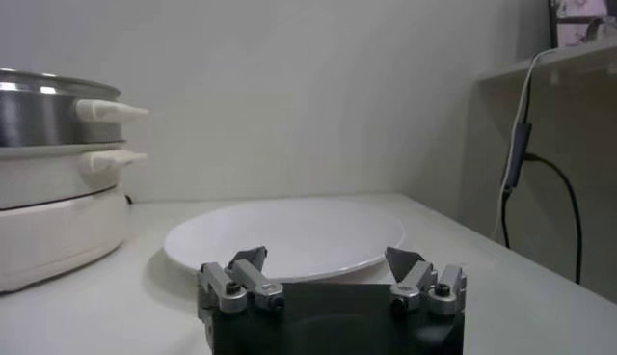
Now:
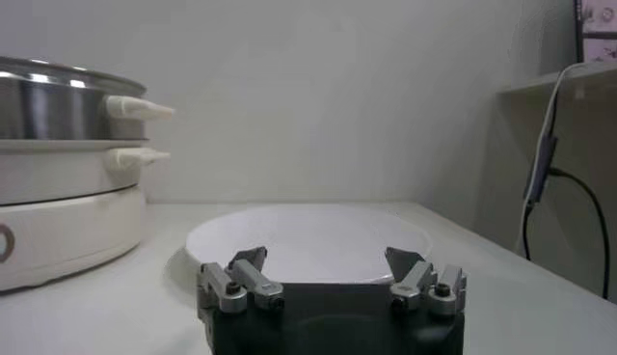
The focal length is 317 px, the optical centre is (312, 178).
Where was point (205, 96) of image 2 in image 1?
[186, 96]
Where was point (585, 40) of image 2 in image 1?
[559, 26]
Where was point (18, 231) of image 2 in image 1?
out of view
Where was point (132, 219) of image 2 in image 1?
[112, 221]
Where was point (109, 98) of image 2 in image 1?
[79, 103]
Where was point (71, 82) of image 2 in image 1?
[42, 88]
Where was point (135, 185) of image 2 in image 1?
[115, 187]
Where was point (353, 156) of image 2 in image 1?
[336, 149]
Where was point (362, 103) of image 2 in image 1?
[342, 96]
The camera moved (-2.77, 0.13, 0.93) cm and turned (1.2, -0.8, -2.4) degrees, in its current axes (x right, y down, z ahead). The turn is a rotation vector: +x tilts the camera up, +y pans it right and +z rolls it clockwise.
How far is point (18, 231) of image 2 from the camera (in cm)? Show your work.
Same point in image 1: out of view, so can't triangulate
Depth: about 29.7 cm
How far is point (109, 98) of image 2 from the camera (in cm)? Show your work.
Same point in image 1: (79, 103)
Lens distortion: small
Corrected for the turn = (79, 103) rotated by (-1.2, 0.8, 2.4) degrees = (90, 101)
Disparity in x = 90 - 109 = -19 px
Pixels from centre = 90 - 312 = -222 px
Depth = (focal length * move right - pixels from centre * move ahead) / disparity = (317 * (-2.77) - (-222) * 0.93) / (-19) = (-878.09 - (-206.46)) / (-19) = -671.63 / (-19) = 35.3 cm
